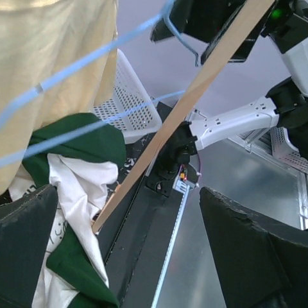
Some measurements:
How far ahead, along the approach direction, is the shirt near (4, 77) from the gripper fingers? 12.3 centimeters
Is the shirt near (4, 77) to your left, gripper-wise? yes
